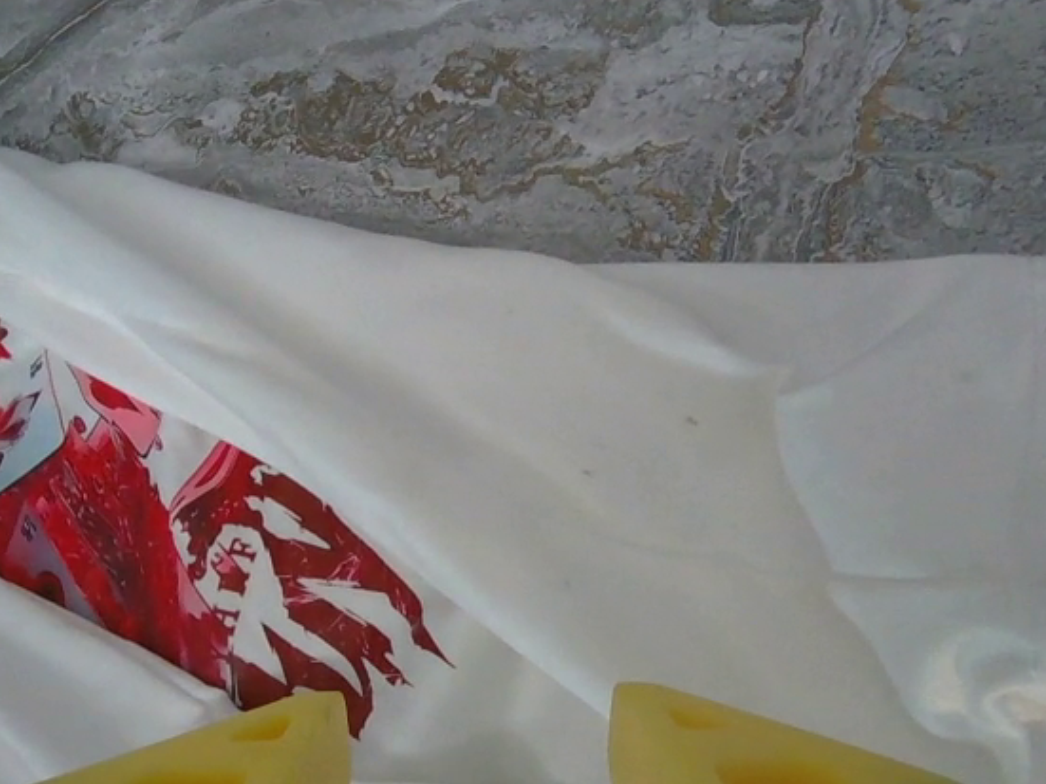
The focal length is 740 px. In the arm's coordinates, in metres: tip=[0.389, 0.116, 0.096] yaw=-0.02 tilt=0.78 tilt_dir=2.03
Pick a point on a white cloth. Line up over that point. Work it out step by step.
White cloth: pixel (775, 490)
Going straight down, the gripper lands at: (618, 678)
Gap right in the image ≈ 0.034 m
Gap up in the image ≈ 0.038 m
Image right, in the arm's axes = (cos(yaw), sin(yaw)) = (cos(-0.02), sin(-0.02)) = (1.000, -0.020)
Image up, in the arm's axes = (-sin(yaw), cos(yaw)) = (0.020, 1.000)
Move = gap right × image right + gap up × image up = 0.034 × (1.000, -0.020) + 0.038 × (0.020, 1.000) = (0.035, 0.037) m
New position = tip + move = (0.389, 0.116) + (0.035, 0.037) = (0.424, 0.153) m
Length of the move = √(0.035² + 0.037²) = 0.051 m
Lined up already (within 0.02 m)? 0.051 ≥ 0.02, so no
